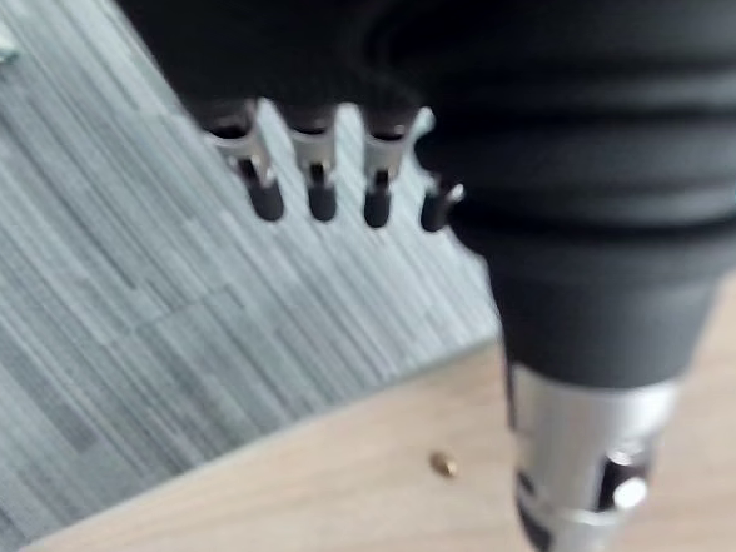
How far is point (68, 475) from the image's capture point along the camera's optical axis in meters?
0.521

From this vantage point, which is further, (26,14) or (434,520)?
(26,14)

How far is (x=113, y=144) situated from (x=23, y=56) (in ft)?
0.802

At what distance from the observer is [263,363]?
2.767 feet

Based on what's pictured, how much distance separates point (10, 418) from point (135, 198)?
0.496 m

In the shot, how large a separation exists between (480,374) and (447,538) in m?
0.039

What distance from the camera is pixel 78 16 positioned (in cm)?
101.7

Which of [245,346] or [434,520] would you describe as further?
[245,346]

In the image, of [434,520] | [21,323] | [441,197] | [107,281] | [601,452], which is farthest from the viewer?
[107,281]

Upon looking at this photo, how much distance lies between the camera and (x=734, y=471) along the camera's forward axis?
6.4 centimetres

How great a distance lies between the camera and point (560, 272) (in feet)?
0.145

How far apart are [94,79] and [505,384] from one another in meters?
1.215

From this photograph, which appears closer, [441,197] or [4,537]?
[441,197]

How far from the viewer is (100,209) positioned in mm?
779

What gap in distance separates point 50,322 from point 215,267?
338 millimetres

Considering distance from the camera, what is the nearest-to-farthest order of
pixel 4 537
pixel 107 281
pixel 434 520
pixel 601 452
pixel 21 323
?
1. pixel 601 452
2. pixel 434 520
3. pixel 4 537
4. pixel 21 323
5. pixel 107 281

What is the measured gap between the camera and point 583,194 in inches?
1.60

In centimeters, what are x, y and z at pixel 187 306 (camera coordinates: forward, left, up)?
(79.2, 37.5, -6.2)

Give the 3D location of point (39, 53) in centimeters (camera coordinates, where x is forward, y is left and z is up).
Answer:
(87.7, 73.5, 49.7)

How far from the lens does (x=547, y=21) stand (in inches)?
1.44

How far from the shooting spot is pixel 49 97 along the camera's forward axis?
83.6cm

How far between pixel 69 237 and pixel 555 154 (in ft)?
2.867

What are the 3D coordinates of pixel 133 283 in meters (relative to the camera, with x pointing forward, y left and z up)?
(0.740, 0.452, -0.014)
